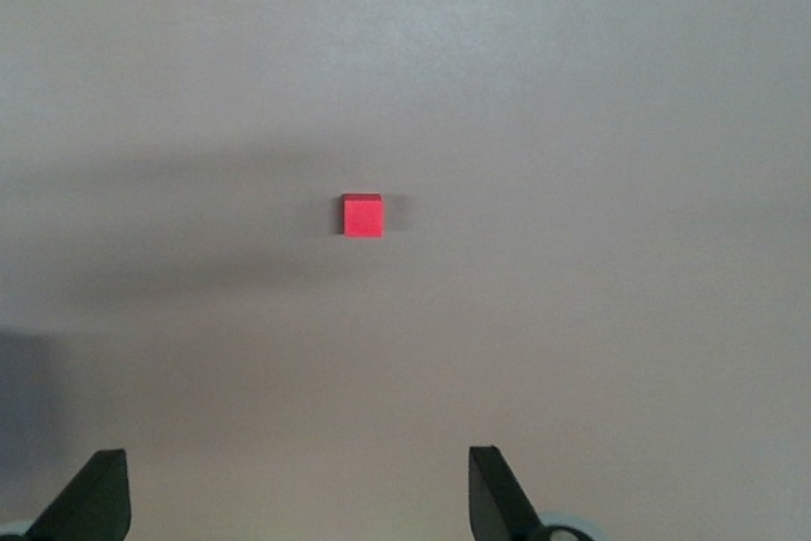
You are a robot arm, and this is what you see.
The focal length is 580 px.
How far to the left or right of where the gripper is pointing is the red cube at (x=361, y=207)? right 37 mm
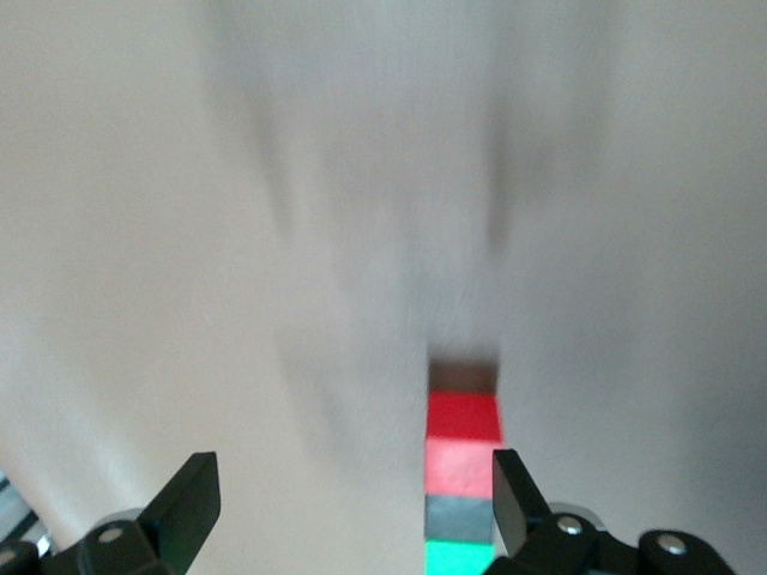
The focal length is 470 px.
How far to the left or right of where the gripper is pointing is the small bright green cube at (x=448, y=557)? right 40 mm
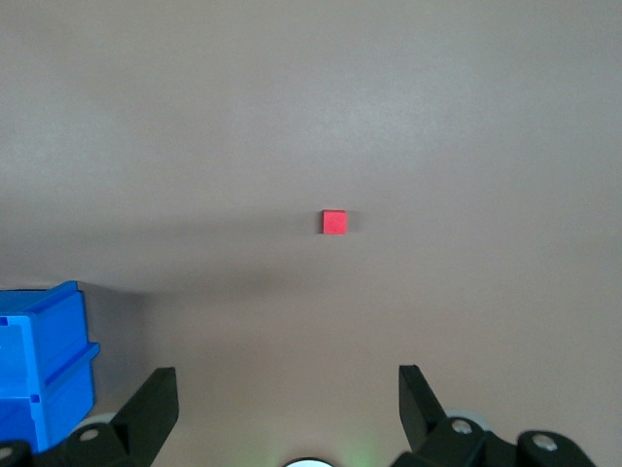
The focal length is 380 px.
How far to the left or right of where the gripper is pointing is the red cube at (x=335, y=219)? right 51 mm
